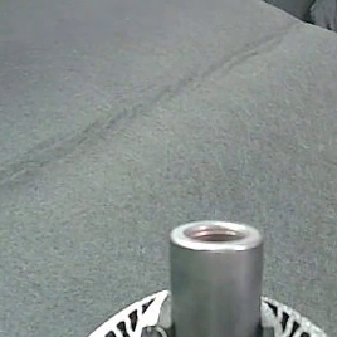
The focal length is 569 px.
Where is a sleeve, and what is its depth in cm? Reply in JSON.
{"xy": [216, 291], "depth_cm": 11.5}
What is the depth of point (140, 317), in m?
0.121
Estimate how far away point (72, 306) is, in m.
0.260
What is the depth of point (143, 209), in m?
0.308
